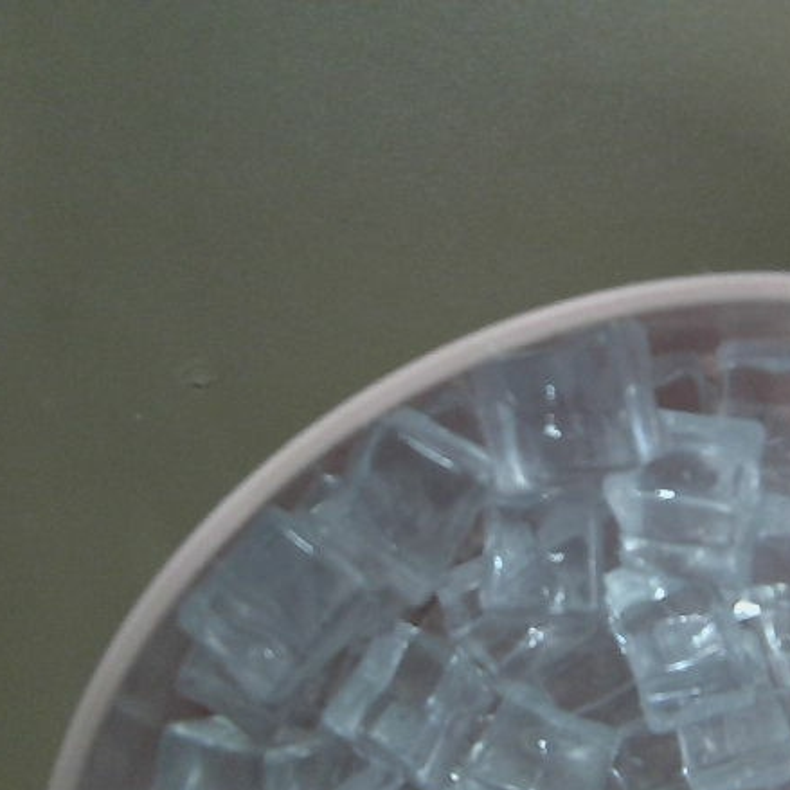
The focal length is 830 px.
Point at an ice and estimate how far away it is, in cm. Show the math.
Position in the image: (565, 409)
Edges: (482, 434), (651, 385)
Apparent size = √((651 − 482)² + (434 − 385)²) = 176 px
True size ≈ 2.7 cm
Distance = focal length × true size / apparent size = 830 × 2.7 / 176 = 12.7 cm
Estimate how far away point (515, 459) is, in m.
0.128
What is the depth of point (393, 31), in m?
0.186
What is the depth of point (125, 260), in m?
0.190
